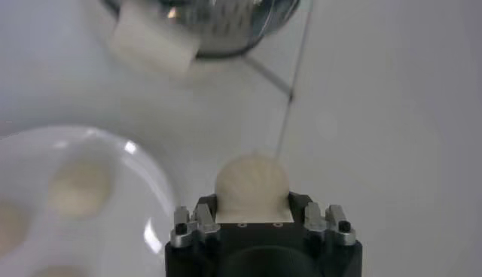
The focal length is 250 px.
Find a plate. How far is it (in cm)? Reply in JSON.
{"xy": [109, 243], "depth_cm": 39.5}
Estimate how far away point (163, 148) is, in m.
0.449
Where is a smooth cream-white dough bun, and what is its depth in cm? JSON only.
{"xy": [79, 187], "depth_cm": 37.7}
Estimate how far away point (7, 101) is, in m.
0.345
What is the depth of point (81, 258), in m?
0.376
